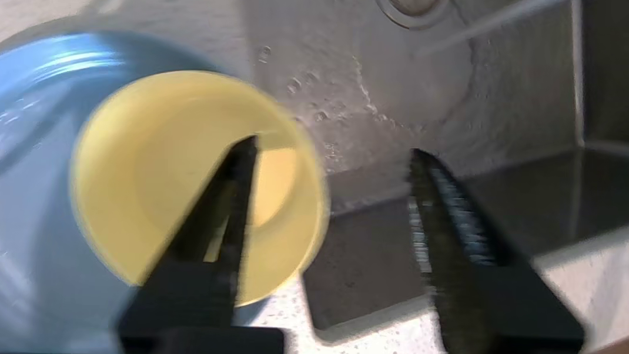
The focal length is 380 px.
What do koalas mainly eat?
Eucalyptus leaves

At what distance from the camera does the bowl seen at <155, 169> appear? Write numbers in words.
Twenty-two centimetres

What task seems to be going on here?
The gripper seems to be handling dishes next to a sink, perhaps picking up or placing one.

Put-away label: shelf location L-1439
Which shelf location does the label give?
L-1439

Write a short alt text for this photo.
A robot gripper's view of a yellow bowl on a larger blue dish beside a metal sink.

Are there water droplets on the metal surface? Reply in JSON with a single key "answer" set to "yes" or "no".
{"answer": "yes"}

